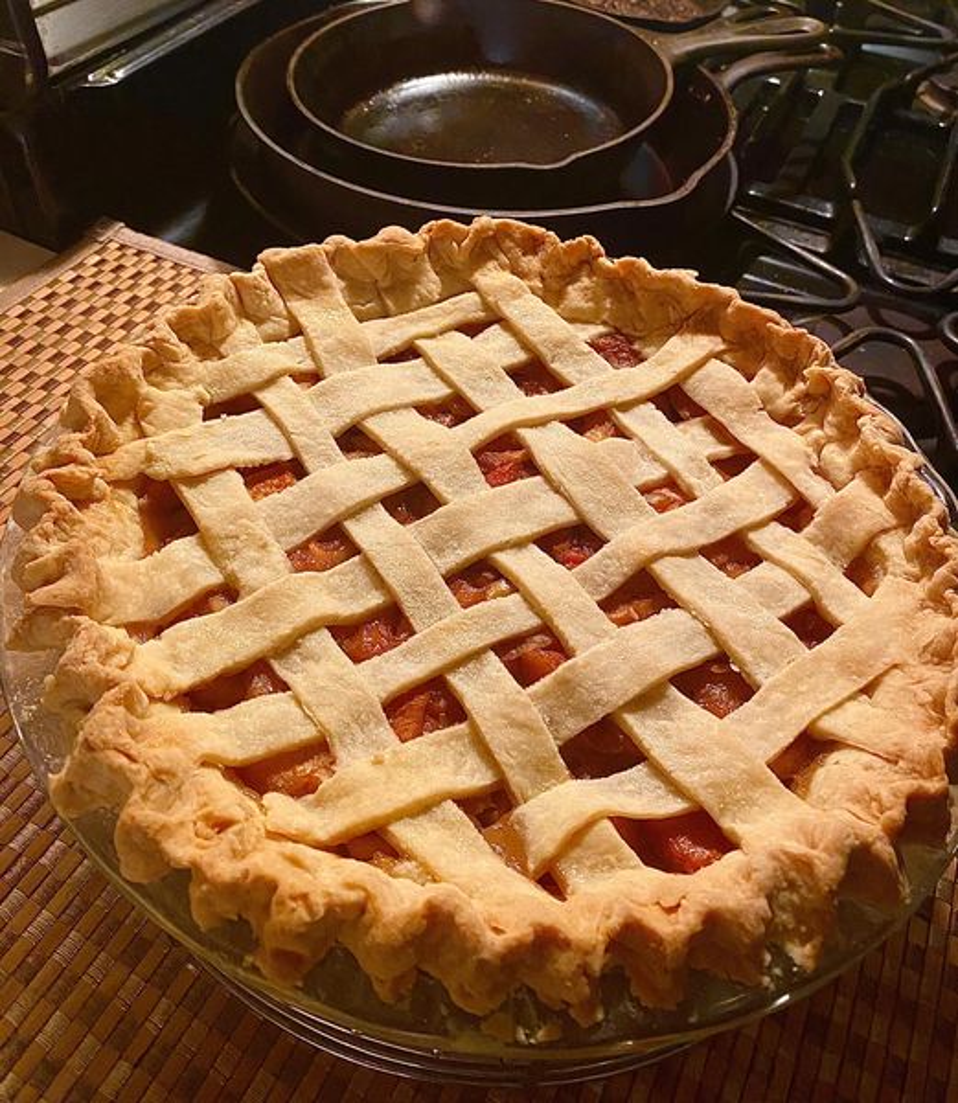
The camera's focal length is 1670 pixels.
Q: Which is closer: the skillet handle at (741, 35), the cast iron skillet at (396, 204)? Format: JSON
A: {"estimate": "cast iron skillet"}
